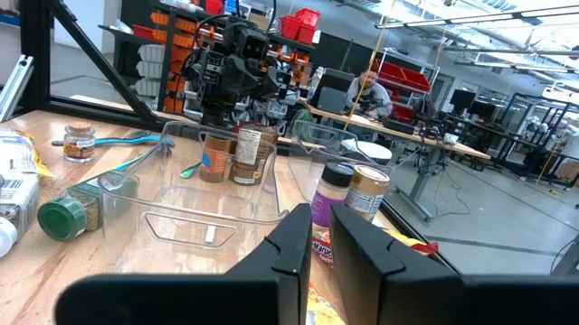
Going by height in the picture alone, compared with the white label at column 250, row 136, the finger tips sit lower.
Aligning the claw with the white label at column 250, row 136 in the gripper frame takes 3.3 inches left and 3.2 inches down.
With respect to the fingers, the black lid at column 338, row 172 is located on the right.
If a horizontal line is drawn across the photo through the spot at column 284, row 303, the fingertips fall above it.
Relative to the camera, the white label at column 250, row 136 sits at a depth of 20.6 inches.
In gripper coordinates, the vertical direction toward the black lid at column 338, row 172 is down.
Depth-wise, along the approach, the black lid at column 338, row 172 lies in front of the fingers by 11.6 inches.
